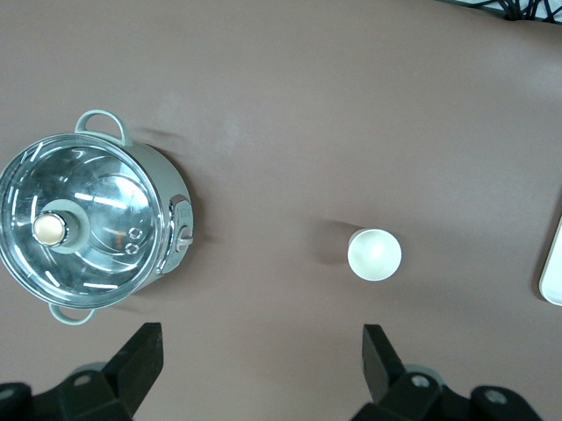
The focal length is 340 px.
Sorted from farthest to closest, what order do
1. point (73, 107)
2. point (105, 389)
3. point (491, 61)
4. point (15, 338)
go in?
point (15, 338), point (73, 107), point (491, 61), point (105, 389)

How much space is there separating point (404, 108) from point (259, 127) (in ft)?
0.782

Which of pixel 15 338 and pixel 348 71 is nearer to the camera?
pixel 348 71

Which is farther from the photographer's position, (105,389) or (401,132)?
(401,132)

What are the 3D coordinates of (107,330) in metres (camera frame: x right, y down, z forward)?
(-0.321, 0.212, 0.616)

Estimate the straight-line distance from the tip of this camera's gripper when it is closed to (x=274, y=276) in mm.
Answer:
428

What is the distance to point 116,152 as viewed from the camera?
44.6cm

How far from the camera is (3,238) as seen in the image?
463 mm

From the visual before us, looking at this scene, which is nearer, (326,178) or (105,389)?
(105,389)

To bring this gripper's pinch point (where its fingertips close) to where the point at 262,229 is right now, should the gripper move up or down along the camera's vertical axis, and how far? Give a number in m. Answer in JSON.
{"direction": "up", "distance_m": 0.036}

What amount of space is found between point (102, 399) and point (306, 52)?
0.561 meters

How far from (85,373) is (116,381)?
0.010 metres

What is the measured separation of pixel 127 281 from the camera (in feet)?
1.572

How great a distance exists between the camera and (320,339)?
597 millimetres

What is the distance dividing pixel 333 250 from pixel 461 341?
275 mm

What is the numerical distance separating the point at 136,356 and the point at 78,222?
1.199ft

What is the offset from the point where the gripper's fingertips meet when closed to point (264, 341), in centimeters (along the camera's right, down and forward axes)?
(-2.3, 16.4, 43.9)

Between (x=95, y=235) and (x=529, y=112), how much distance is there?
72.1cm

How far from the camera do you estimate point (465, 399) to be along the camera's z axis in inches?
4.12

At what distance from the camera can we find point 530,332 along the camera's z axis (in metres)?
0.578

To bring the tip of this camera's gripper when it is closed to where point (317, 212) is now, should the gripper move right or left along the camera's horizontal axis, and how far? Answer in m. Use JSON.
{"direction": "right", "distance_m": 0.067}

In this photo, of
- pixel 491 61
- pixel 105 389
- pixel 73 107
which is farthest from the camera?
pixel 73 107

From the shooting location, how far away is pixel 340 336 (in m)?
0.595

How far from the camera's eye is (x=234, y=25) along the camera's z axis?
1.805 feet

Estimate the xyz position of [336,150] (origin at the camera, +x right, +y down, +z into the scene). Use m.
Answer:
(0.088, -0.106, 0.563)

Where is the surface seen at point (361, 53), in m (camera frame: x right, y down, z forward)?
(0.125, -0.258, 0.545)

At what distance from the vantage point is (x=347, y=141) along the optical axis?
561mm
